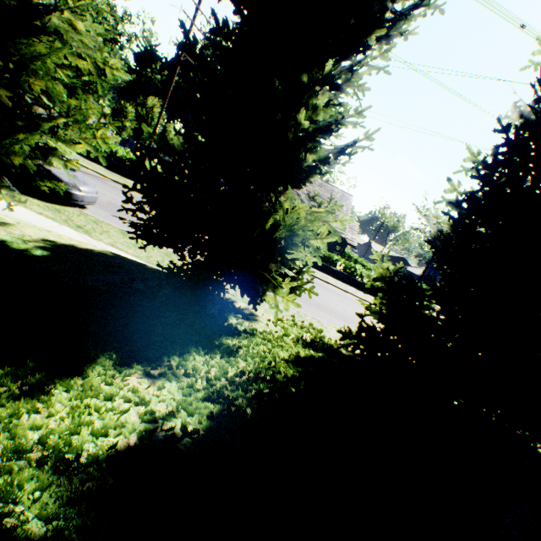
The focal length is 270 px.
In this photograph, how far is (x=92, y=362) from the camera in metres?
2.67

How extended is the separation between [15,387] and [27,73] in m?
4.53

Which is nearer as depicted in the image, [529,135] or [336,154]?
[336,154]

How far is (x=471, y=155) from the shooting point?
6.00m

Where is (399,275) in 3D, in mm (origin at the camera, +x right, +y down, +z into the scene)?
(2683, 97, 5629)

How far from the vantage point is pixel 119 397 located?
2449mm

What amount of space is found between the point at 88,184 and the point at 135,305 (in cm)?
869

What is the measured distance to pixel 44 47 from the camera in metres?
4.09

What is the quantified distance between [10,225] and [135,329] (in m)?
3.79

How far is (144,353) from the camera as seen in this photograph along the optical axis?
3100mm

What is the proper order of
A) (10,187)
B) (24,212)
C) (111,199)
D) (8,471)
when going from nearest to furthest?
(8,471) < (10,187) < (24,212) < (111,199)

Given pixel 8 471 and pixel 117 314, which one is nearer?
pixel 8 471

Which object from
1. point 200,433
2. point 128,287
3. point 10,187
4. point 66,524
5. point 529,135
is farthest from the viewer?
point 529,135

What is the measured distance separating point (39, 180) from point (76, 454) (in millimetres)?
6987

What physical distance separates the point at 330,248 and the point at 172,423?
2460 cm

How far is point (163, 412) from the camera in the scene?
2430 millimetres

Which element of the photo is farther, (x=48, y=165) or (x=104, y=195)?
(x=104, y=195)

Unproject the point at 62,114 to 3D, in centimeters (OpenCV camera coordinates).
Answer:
(-395, -295, 512)

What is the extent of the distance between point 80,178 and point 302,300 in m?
10.2

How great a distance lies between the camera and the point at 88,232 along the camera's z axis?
27.6 ft

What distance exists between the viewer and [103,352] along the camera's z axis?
284 centimetres

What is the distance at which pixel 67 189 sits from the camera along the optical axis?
9289 millimetres

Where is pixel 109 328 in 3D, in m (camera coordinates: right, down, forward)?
(-1.93, 0.70, 3.25)
